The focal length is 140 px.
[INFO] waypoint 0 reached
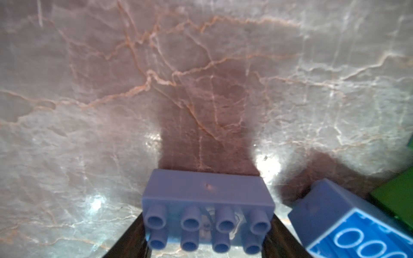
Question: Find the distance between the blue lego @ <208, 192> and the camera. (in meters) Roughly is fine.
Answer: Around 0.07 m.

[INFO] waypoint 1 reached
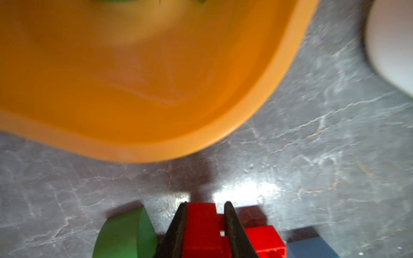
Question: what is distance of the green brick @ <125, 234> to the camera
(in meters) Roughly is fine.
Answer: It's 0.10 m away.

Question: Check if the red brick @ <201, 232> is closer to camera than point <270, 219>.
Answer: yes

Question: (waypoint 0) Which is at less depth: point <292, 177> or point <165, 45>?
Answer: I'd say point <165, 45>.

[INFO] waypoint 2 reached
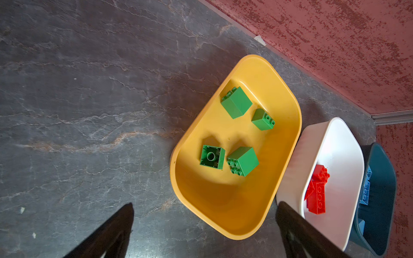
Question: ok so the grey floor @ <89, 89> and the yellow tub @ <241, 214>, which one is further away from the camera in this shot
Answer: The farther one is the yellow tub.

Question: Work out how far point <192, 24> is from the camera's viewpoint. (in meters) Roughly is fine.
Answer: Approximately 0.27 m.

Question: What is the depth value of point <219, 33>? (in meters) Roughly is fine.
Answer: I'd estimate 0.29 m.

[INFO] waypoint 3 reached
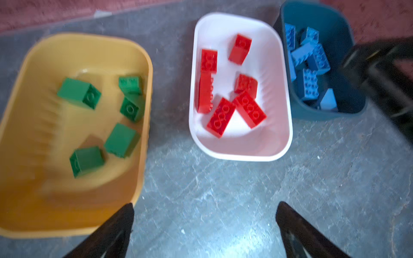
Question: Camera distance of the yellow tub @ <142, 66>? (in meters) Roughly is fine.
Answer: 0.25 m from the camera.

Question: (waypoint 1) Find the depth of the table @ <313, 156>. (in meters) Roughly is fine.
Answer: Looks like 0.12 m.

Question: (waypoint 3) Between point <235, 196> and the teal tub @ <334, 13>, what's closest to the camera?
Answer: Point <235, 196>, it seems.

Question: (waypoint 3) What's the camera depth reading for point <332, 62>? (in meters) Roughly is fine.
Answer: About 0.33 m.

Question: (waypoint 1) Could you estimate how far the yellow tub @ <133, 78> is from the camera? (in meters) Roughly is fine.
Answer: It's 0.10 m away.

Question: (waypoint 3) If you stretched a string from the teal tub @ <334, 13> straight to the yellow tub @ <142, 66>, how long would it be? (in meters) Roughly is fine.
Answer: roughly 0.42 m

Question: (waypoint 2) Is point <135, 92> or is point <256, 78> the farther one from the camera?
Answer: Point <256, 78> sits farther back.

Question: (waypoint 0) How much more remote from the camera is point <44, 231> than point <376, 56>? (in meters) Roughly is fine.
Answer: About 0.05 m.

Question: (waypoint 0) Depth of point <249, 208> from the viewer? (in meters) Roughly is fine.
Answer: Depth: 0.07 m.

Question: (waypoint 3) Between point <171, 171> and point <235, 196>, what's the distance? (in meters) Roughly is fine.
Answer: 0.12 m

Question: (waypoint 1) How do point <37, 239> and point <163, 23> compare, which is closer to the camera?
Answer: Point <163, 23> sits closer.

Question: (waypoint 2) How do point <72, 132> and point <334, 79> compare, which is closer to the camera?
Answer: point <72, 132>

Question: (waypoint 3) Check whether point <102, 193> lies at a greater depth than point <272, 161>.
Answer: no

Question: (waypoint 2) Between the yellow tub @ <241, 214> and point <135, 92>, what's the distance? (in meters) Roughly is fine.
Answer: About 0.24 m, straight-line.

